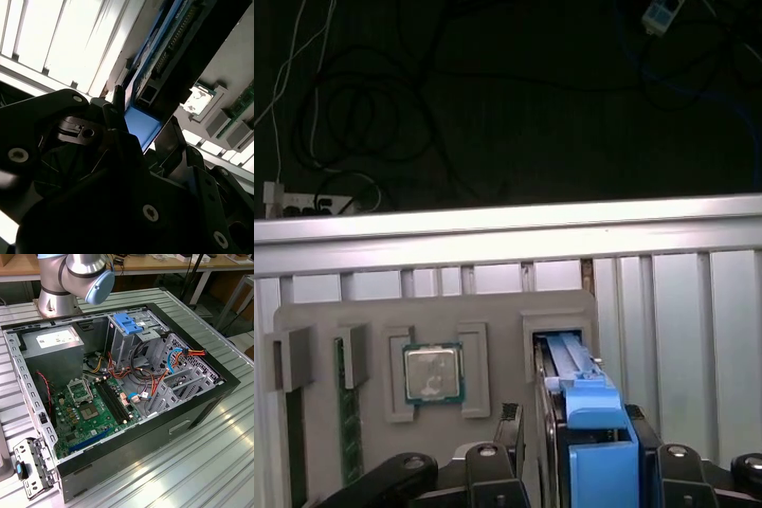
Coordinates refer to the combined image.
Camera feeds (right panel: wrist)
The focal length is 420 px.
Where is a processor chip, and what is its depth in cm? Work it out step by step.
Pixel: (432, 374)
Opposite edges: (403, 375), (461, 372)
Size in the image = sqrt((461 - 403)**2 + (375 - 372)**2) = 58 px
Real size ~ 3.6 cm
Depth = focal length * real size / size in the image = 420 * 3.6 / 58 = 26.1 cm
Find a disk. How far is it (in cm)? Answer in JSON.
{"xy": [583, 407], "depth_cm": 12.3}
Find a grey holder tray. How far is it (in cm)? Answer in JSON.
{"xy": [494, 316], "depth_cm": 26.9}
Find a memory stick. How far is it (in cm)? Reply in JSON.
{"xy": [346, 422], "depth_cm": 24.7}
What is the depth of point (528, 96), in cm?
109.6
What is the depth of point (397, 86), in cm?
108.9
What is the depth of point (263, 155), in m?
1.091
